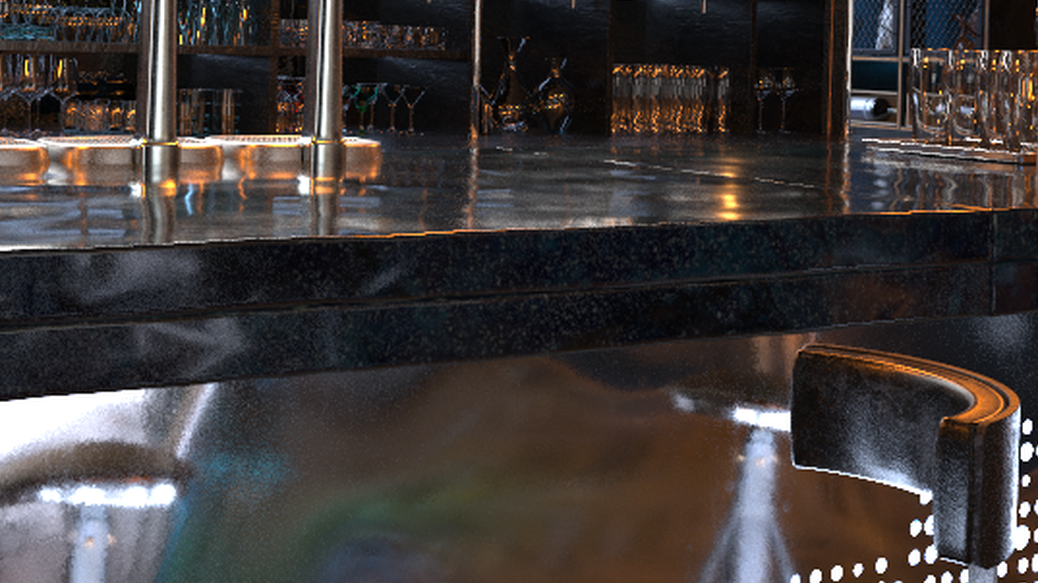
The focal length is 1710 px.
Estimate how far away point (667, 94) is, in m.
5.962
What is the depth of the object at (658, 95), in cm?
585.5
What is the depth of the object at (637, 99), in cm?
581.1
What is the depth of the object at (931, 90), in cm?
352.0
